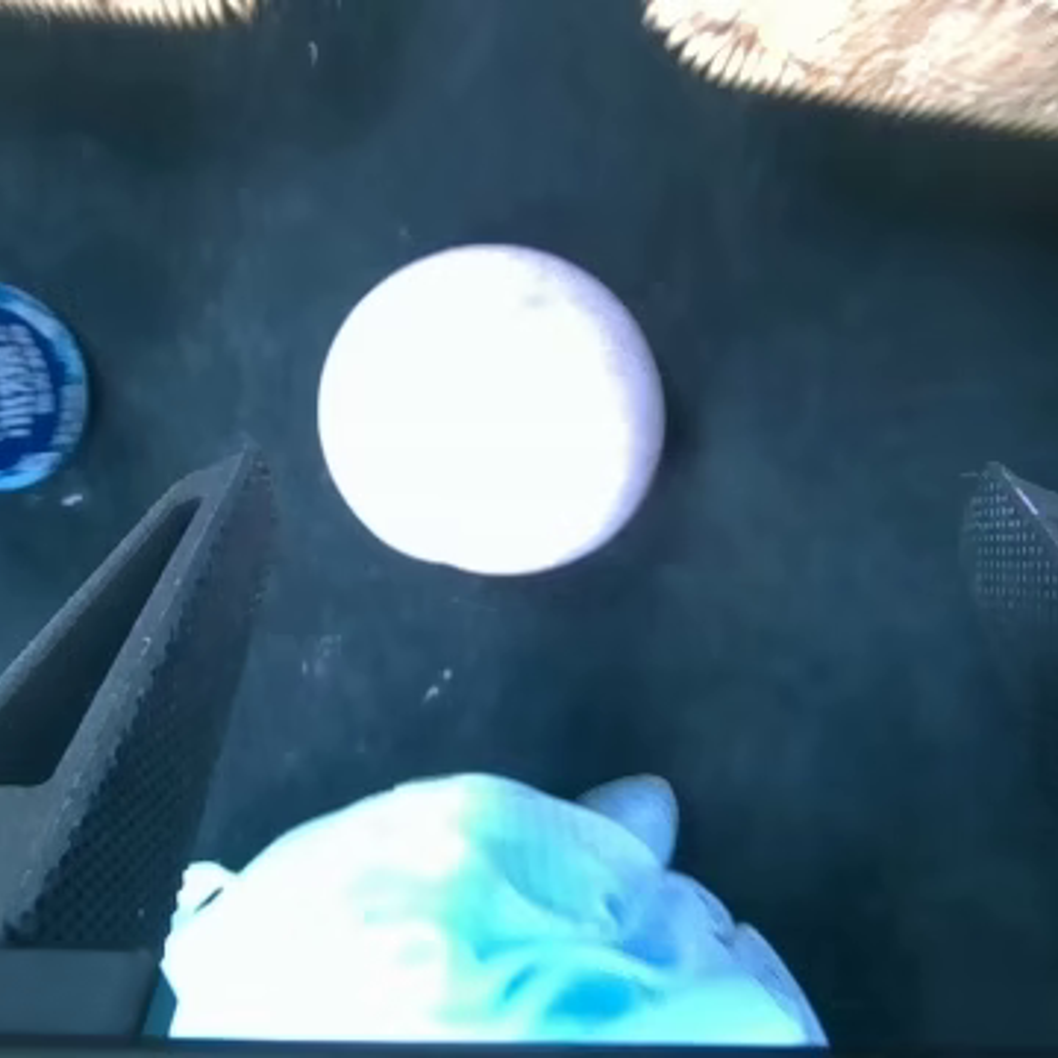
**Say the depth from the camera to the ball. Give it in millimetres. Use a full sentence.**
Relative to the camera, the ball sits at a depth of 173 mm.

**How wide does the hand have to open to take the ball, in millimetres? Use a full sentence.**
To grasp the ball, the gripper must open about 66 mm.

